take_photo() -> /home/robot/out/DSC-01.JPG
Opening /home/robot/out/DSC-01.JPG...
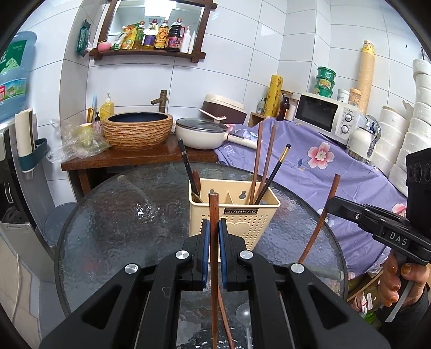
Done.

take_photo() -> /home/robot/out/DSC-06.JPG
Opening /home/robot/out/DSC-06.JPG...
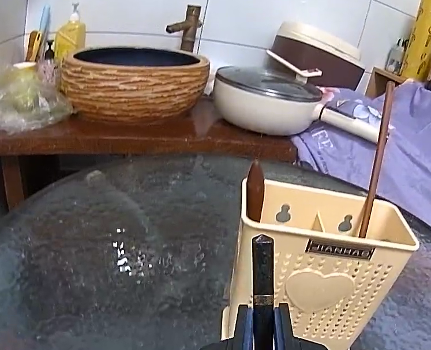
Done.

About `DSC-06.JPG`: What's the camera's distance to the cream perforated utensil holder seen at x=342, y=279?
It's 0.255 metres away.

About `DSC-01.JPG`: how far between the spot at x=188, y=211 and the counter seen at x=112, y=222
About 0.204 metres.

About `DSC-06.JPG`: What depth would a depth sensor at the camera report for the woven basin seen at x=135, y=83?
0.727 metres or so.

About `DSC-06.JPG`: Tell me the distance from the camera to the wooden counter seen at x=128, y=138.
That's 0.745 metres.

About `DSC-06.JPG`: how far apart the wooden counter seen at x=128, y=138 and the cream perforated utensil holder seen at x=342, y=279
Looks like 0.590 metres.

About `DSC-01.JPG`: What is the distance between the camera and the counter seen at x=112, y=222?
0.340 metres from the camera.

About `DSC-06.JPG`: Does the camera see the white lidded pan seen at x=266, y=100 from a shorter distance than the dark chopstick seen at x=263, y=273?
No.

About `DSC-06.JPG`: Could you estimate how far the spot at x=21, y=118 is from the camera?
I'd say 0.729 metres.

